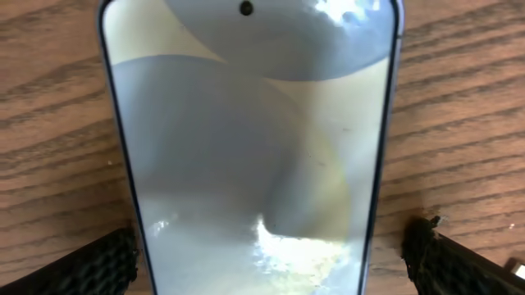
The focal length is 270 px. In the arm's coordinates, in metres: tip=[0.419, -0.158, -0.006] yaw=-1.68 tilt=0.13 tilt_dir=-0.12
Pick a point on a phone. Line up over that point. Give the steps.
Phone: pixel (271, 262)
Where the gripper would land: (260, 242)
Offset right in the picture ~ 0.003 m
Offset up in the picture ~ -0.003 m
Picture right, in the arm's axes = (cos(yaw), sin(yaw)) = (cos(-1.68), sin(-1.68)) = (-0.109, -0.994)
Picture up, in the arm's axes = (-sin(yaw), cos(yaw)) = (0.994, -0.109)
Move = offset right * picture right + offset up * picture up = 0.003 * (-0.109, -0.994) + (-0.003) * (0.994, -0.109) = (-0.003, -0.003) m
Goal = tip + move = (0.419, -0.158) + (-0.003, -0.003) = (0.416, -0.161) m
Distance to move = sqrt((-0.003)**2 + (-0.003)**2) = 0.004 m
Already lined up (within 0.02 m)? 0.004 < 0.02, so yes
